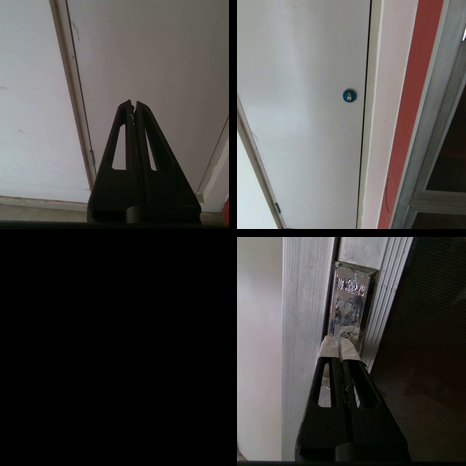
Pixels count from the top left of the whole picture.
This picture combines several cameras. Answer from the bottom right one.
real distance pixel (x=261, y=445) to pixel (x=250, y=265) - 0.801 m.
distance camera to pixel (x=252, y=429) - 0.891 m.
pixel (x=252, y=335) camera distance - 0.554 m.
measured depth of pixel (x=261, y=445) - 0.901 m.
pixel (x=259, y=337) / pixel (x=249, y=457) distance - 0.896 m.
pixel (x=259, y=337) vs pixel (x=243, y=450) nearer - Pixel (x=259, y=337).
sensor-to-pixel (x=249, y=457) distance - 1.086 m.
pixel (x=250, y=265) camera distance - 0.436 m.
